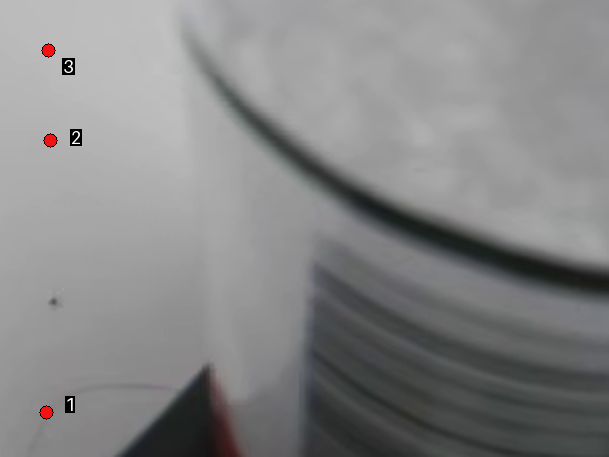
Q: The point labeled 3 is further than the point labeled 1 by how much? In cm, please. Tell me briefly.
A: 7.1 cm farther.
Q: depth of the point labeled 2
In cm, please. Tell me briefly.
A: Around 23.4 cm.
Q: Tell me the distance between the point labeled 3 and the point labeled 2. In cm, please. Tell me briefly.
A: It's about 3.3 cm.
